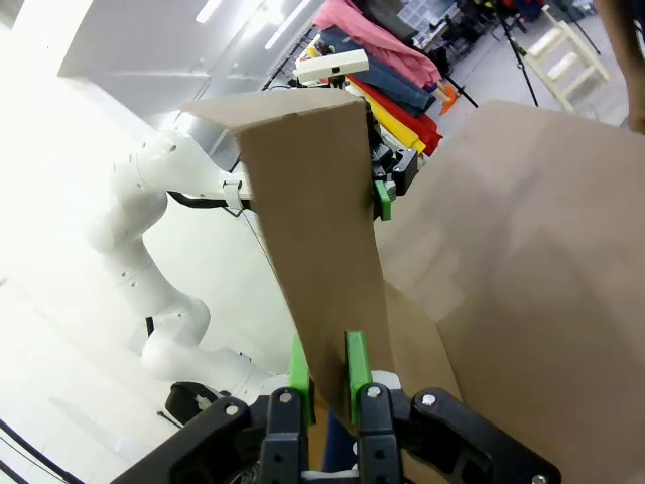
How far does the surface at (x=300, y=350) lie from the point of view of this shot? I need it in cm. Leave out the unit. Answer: 14.3
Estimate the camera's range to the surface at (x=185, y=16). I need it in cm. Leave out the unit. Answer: 238.5
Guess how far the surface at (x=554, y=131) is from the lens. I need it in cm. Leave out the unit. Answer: 39.2
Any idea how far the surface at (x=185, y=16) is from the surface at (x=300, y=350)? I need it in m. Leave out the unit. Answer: 3.146
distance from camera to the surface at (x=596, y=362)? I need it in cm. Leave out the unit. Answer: 18.8
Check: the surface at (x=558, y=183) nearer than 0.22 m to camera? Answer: no
